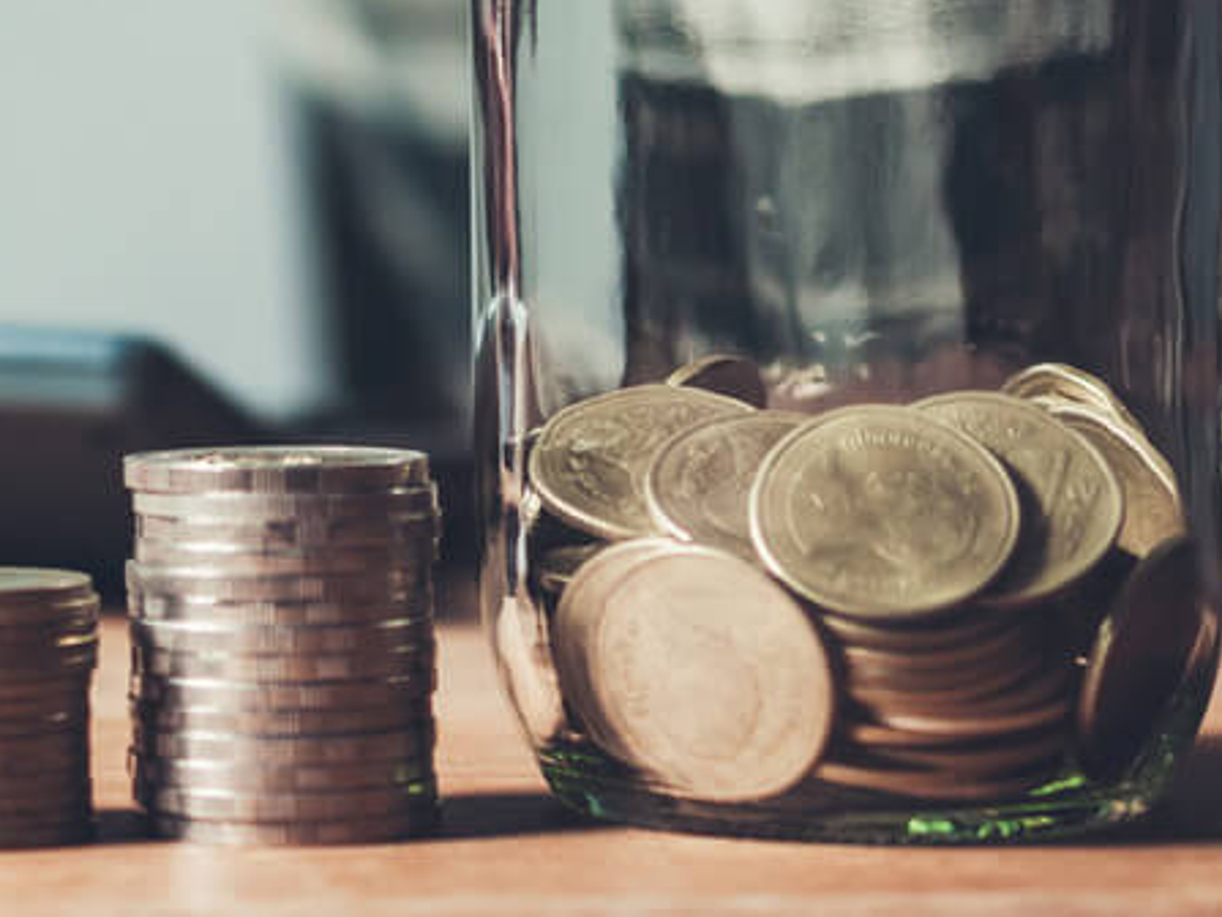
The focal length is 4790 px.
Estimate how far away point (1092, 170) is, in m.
0.425
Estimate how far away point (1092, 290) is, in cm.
42.3
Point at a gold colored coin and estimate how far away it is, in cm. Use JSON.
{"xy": [699, 672], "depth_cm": 39.7}
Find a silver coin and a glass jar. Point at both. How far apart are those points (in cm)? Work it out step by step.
Silver coin: pixel (276, 468), depth ≈ 40.1 cm
Glass jar: pixel (855, 214), depth ≈ 42.6 cm
Difference in the image plane ≈ 5.6 cm
Depth difference = 42.6 - 40.1 = 2.5 cm
Total distance = √(difference in the image plane² + depth difference²) = √(5.6² + 2.5²) = 6.1 cm
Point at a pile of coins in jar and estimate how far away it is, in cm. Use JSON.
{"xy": [852, 588], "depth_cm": 38.8}
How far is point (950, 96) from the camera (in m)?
0.427
